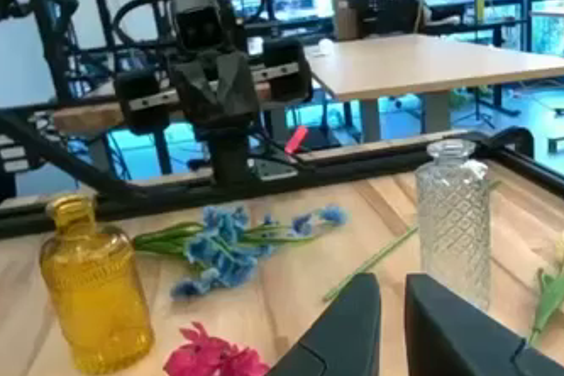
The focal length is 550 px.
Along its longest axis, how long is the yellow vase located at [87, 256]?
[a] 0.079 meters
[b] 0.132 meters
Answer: b
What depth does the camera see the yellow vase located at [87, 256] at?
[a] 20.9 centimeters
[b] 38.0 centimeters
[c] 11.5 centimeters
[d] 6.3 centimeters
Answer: b
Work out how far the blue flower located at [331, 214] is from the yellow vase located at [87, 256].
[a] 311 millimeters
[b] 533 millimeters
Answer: a
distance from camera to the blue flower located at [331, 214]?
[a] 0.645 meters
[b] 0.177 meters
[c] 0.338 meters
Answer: a
